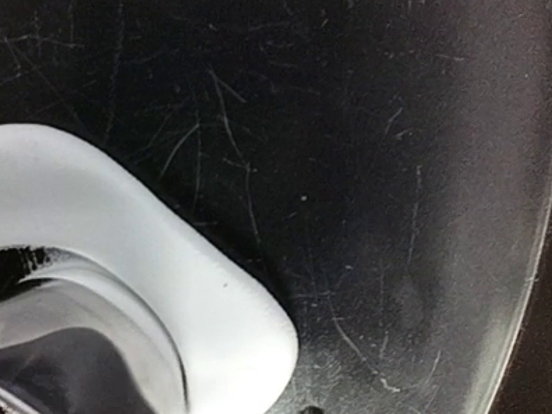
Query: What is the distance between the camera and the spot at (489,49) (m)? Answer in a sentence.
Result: Looking through the camera, the spot at (489,49) is about 0.101 m away.
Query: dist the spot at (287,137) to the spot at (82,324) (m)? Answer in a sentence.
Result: A straight line from the spot at (287,137) to the spot at (82,324) would be 0.058 m long.
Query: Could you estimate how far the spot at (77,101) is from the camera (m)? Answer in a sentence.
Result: Measured from the camera, the spot at (77,101) is 0.096 m away.
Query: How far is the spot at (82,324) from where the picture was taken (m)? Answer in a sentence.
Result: The camera is separated from the spot at (82,324) by 0.089 m.
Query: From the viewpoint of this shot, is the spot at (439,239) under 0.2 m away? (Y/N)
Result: Y
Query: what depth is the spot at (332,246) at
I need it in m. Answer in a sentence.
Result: The range from the camera to the spot at (332,246) is 0.109 m.
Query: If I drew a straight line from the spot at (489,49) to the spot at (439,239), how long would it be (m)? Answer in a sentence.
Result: The distance of the spot at (489,49) from the spot at (439,239) is about 0.046 m.
